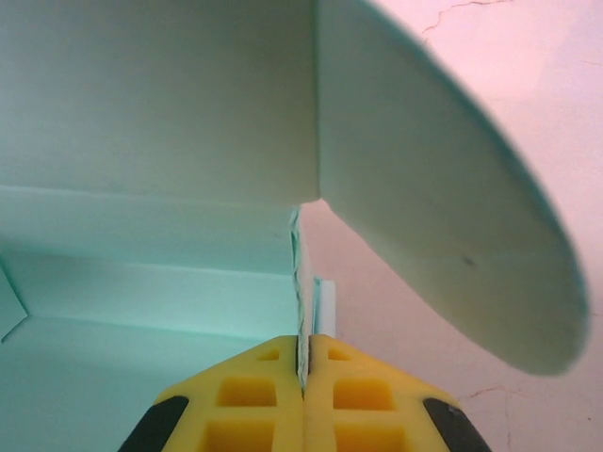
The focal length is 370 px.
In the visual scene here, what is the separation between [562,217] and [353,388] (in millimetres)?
174

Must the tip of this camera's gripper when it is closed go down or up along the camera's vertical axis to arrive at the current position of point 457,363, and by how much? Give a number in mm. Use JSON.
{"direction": "down", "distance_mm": 28}

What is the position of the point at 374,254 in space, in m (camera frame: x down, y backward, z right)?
(0.014, -0.186, 0.037)

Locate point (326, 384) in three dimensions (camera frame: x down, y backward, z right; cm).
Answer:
(3.0, -6.9, 0.5)

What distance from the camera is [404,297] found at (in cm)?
17.7

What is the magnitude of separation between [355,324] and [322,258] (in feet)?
0.117

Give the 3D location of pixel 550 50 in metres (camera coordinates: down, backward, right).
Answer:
(-0.110, -0.230, 0.157)

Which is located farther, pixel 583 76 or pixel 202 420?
pixel 583 76

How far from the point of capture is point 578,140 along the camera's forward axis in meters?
0.204

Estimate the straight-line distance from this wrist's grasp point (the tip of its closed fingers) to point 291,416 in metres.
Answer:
0.036

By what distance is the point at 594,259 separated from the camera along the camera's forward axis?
7.03 inches

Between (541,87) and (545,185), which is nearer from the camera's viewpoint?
(545,185)

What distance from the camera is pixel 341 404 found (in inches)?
2.81

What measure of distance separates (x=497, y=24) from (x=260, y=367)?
269mm

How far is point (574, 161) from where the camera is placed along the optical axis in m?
0.199

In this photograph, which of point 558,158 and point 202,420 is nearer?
point 202,420

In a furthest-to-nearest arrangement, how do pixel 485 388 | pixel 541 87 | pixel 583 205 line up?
pixel 541 87 > pixel 583 205 > pixel 485 388

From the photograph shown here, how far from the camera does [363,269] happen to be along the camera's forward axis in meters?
0.183

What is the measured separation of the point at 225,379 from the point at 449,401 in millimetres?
40

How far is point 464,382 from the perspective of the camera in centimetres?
16.1

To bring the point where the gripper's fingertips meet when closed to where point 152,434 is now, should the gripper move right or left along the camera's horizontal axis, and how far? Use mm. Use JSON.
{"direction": "left", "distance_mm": 23}

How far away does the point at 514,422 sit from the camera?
0.154 meters

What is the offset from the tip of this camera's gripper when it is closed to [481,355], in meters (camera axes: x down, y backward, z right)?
(0.024, -0.071, 0.080)

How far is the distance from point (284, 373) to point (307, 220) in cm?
12.6

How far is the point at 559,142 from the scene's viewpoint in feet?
0.671

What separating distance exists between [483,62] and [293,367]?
0.765 feet

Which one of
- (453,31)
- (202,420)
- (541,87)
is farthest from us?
(453,31)
